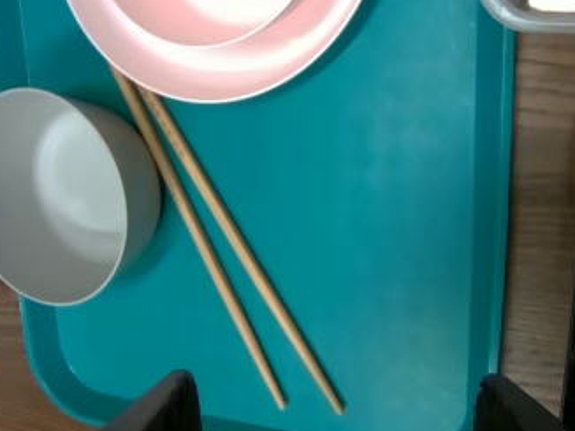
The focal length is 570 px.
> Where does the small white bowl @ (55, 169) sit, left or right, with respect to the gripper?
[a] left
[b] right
a
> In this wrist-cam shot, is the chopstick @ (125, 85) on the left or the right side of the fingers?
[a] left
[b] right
a
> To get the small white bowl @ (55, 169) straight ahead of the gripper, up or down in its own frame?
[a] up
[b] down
b
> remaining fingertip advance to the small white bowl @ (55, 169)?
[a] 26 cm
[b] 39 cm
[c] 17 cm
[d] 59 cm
a
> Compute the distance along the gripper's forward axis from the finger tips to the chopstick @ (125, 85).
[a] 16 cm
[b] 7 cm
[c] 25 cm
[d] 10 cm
c
